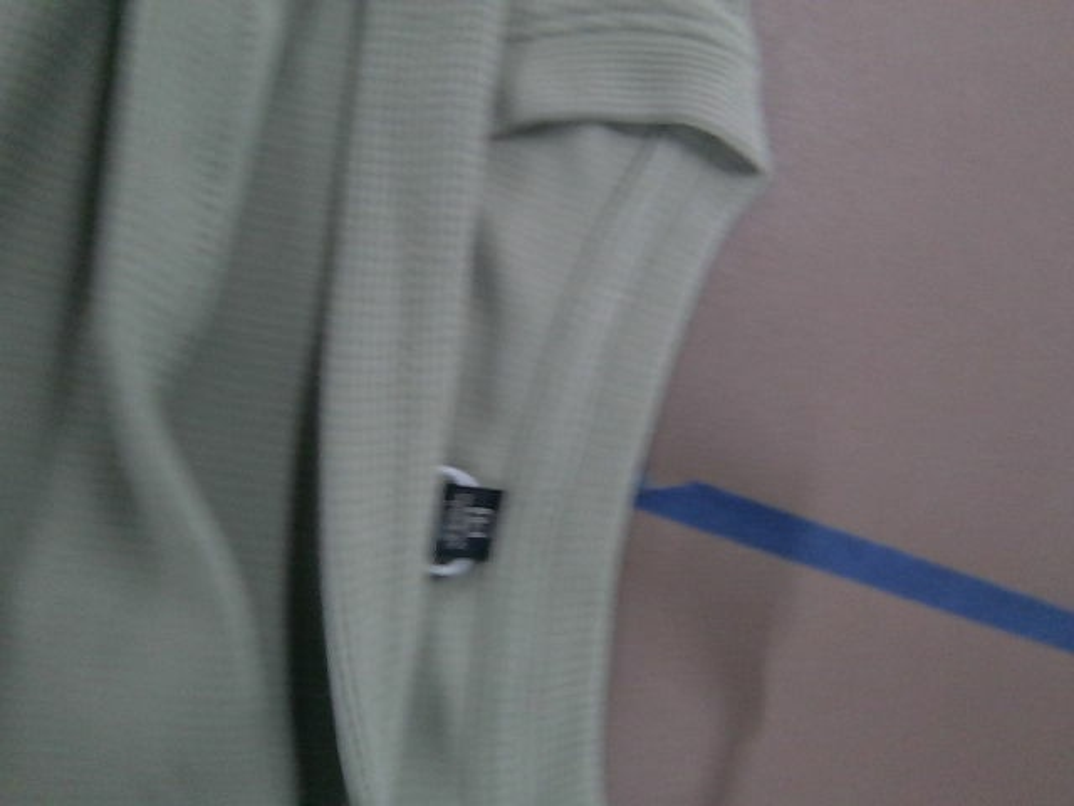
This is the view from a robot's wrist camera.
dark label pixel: (467, 521)
